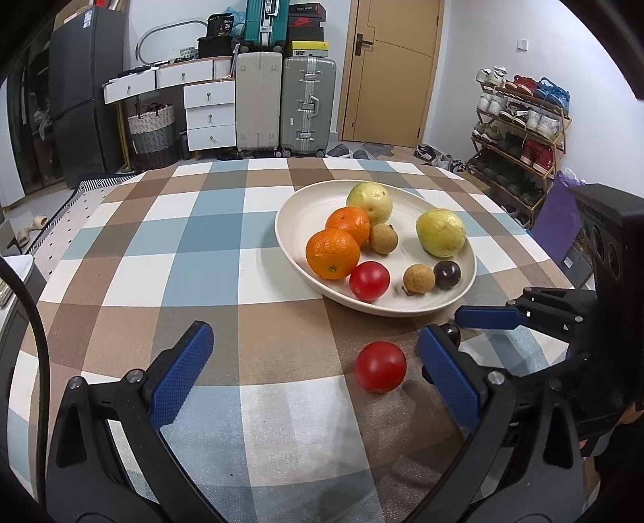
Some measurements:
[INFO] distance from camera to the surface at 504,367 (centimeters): 15.8
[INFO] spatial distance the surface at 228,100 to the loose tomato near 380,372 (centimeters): 189.2
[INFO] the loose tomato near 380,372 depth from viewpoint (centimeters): 13.7
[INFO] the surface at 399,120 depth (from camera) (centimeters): 221.7
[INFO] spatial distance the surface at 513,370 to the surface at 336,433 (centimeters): 17.4
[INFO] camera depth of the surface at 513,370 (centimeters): 15.5
